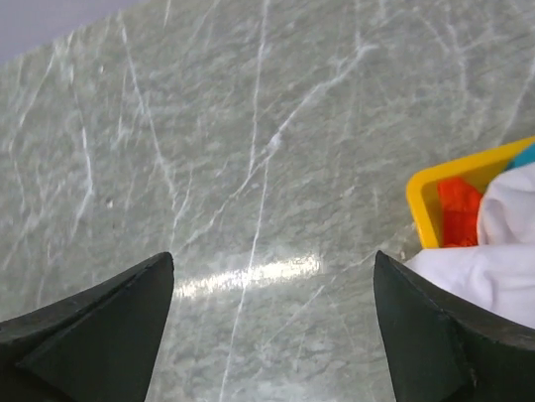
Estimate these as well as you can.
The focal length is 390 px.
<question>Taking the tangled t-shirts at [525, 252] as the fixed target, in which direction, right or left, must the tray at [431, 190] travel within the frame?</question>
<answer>Right.</answer>
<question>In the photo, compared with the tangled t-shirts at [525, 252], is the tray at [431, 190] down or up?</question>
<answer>Up.</answer>
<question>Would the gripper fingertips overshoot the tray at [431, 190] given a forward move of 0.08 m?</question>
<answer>Nope.</answer>
